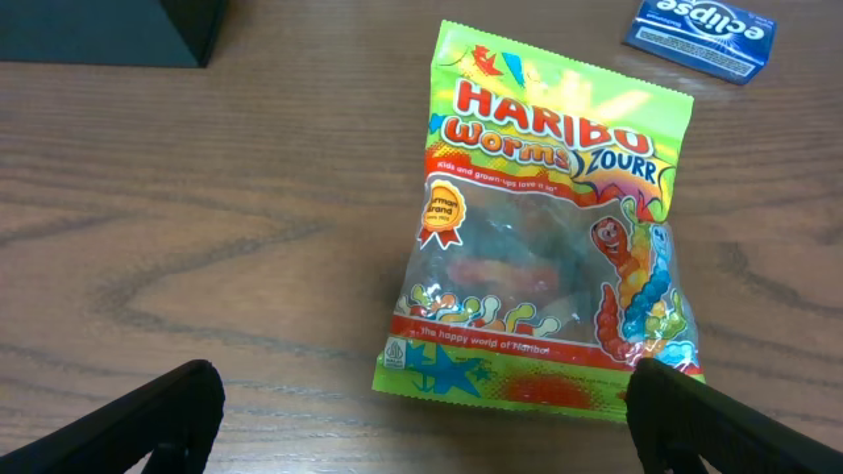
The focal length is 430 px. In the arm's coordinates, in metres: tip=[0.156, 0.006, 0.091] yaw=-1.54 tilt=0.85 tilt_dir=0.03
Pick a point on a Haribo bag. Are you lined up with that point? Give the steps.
Haribo bag: pixel (540, 225)
Spot straight below the gripper: (418, 408)
Offset right in the picture: about 0.054 m
Offset up in the picture: about 0.075 m
Picture right, in the arm's axes = (cos(yaw), sin(yaw)) = (cos(-1.54), sin(-1.54)) = (0.031, -1.000)
Picture up, in the arm's axes = (-sin(yaw), cos(yaw)) = (1.000, 0.031)
Move = offset right * picture right + offset up * picture up = 0.054 * (0.031, -1.000) + 0.075 * (1.000, 0.031) = (0.077, -0.052) m
New position = tip + move = (0.156, 0.006) + (0.077, -0.052) = (0.233, -0.046) m
Distance to move = sqrt(0.077^2 + (-0.052)^2) = 0.093 m
Lined up (within 0.02 m)? 0.093 >= 0.02, so no
